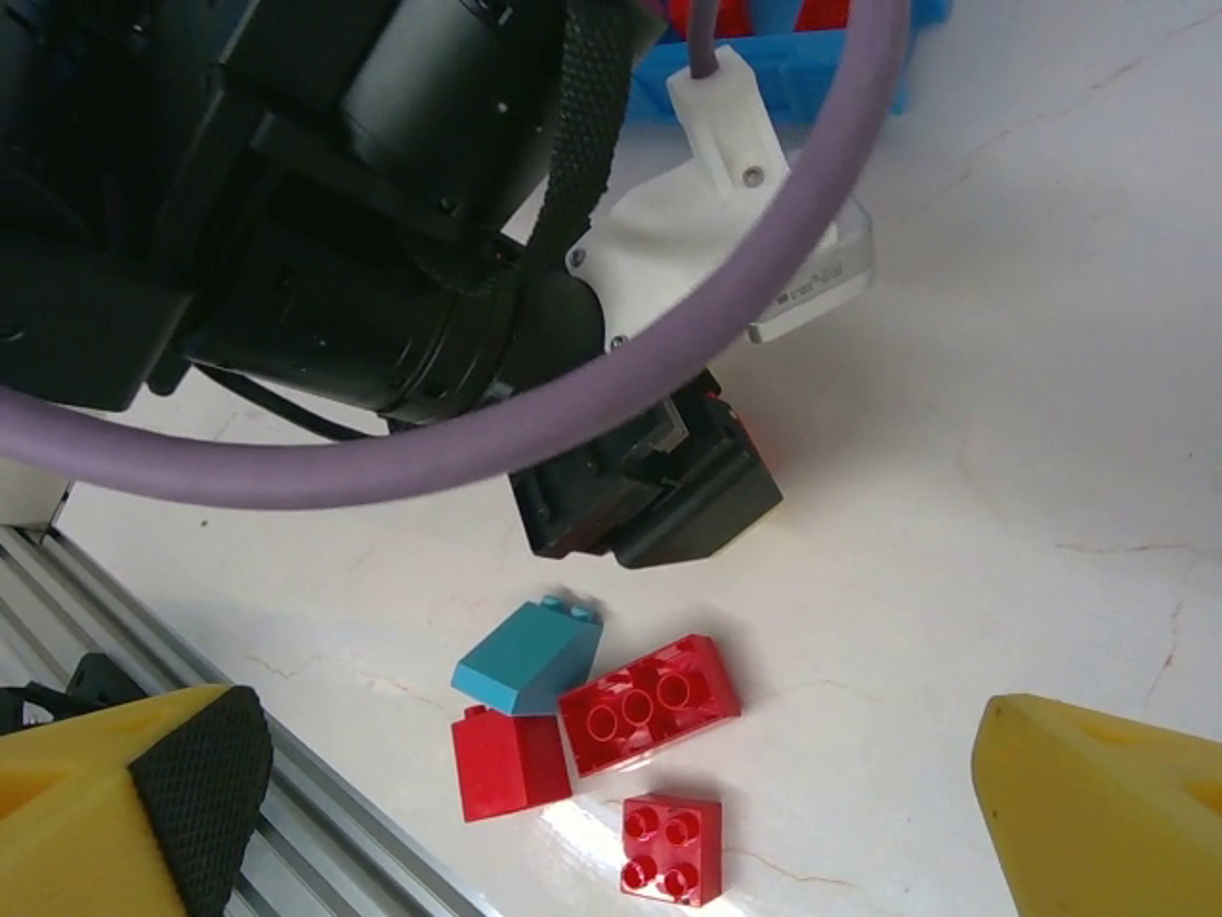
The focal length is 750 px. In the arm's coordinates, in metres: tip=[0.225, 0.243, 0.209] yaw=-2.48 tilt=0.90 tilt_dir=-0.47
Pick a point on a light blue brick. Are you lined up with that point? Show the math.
Light blue brick: at (537, 658)
Going straight down, the gripper lands at: (884, 717)
Error right in the picture ≈ -0.121 m
Error up in the picture ≈ 0.022 m
Picture right, in the arm's axes = (cos(yaw), sin(yaw)) = (cos(-2.48), sin(-2.48)) = (-0.789, -0.614)
Picture up, in the arm's axes = (-sin(yaw), cos(yaw)) = (0.614, -0.789)
Move = error right · picture right + error up · picture up = -0.121 · (-0.789, -0.614) + 0.022 · (0.614, -0.789) = (0.109, 0.057) m
New position = tip + move = (0.225, 0.243) + (0.109, 0.057) = (0.334, 0.300) m
Length of the move = √(0.109² + 0.057²) = 0.123 m
Lined up (within 0.02 m)? 0.123 ≥ 0.02, so no
